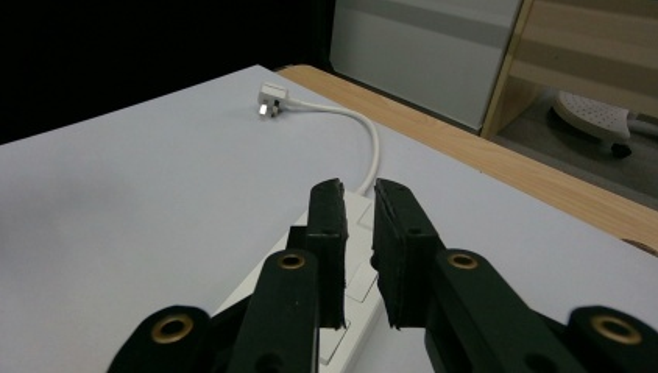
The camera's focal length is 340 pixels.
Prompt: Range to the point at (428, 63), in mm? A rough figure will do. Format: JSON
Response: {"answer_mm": 1444}

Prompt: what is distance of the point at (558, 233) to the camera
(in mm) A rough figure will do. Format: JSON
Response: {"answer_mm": 290}

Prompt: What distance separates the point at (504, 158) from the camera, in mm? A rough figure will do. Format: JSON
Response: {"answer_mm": 406}

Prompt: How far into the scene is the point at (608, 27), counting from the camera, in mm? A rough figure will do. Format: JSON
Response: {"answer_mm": 1041}

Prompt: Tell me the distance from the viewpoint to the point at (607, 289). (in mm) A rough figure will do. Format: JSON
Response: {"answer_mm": 248}

